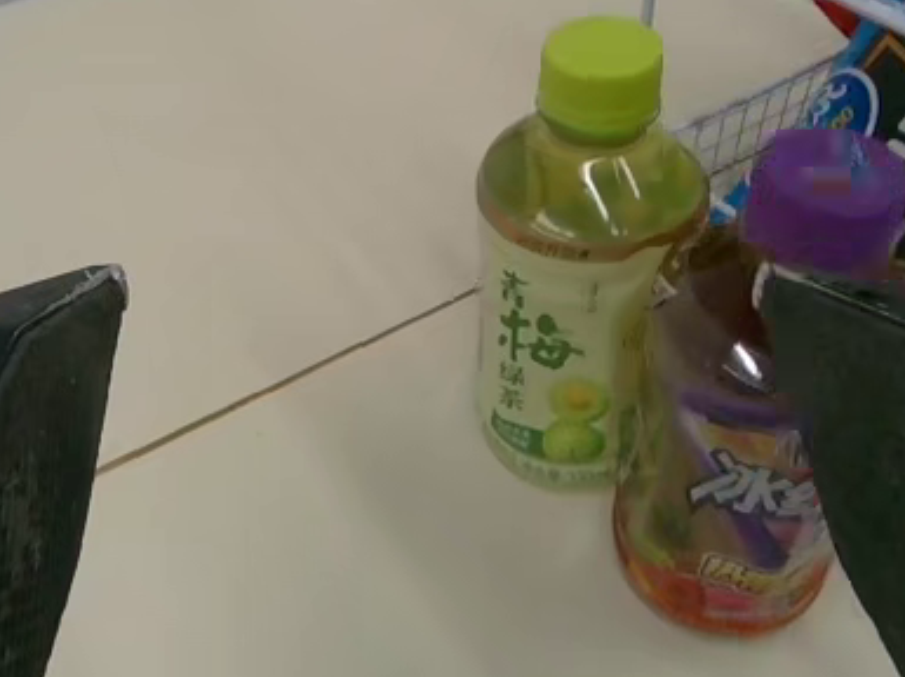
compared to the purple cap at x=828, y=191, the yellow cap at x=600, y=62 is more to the left in this shot.
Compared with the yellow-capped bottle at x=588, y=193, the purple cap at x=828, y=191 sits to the right in the photo.
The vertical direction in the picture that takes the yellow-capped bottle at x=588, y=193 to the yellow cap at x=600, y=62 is up.
